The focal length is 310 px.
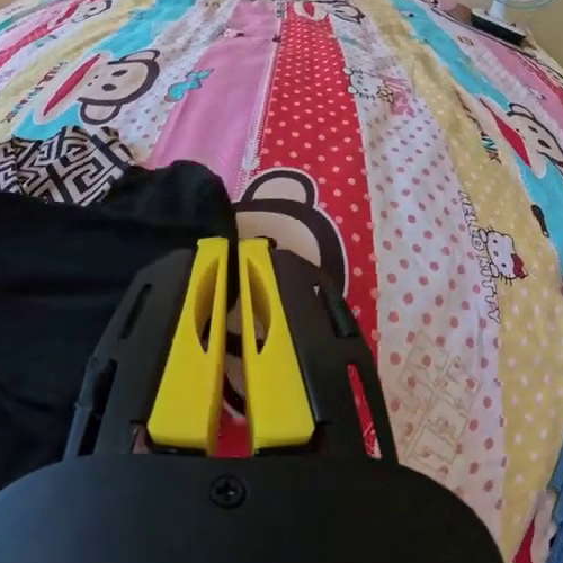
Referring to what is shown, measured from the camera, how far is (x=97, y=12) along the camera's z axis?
0.509 meters

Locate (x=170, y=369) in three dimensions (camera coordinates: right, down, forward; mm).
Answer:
(-26, 21, 70)

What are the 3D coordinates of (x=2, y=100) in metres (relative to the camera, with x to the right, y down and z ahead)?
(-0.434, -0.282, 0.314)

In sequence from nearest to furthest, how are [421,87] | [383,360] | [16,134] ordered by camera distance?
[383,360]
[16,134]
[421,87]

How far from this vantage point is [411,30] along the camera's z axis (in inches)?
22.30

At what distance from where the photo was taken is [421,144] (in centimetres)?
32.0

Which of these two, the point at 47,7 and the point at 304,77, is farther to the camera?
the point at 47,7

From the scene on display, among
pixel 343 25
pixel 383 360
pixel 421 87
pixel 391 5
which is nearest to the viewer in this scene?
pixel 383 360

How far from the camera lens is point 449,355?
219 mm

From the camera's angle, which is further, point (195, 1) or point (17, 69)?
point (195, 1)

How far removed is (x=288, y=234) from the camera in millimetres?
248

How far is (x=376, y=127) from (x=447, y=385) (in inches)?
10.61

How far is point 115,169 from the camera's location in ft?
0.832

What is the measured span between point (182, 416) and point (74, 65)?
581 millimetres

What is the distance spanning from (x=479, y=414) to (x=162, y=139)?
1.257ft

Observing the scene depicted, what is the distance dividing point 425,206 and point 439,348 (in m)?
0.131

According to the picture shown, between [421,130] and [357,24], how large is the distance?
1.340ft

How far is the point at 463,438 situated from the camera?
0.191 m

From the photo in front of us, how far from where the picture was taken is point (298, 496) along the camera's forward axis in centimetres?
4.9

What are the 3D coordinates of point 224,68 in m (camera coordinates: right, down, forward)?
(-0.071, -0.301, 0.377)

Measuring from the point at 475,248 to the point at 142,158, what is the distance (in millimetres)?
337

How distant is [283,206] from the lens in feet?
0.856

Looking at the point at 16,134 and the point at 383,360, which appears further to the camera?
the point at 16,134
